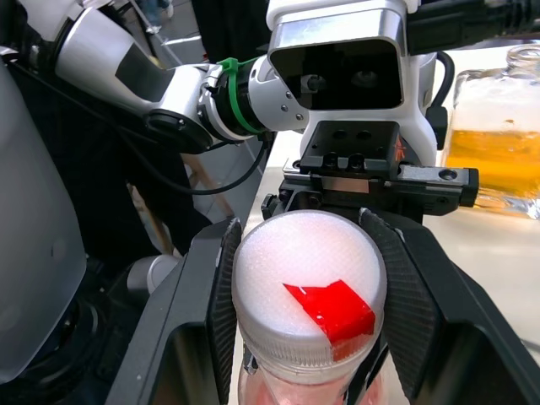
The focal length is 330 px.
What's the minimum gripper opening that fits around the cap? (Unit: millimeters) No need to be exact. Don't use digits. Thirty-four millimetres
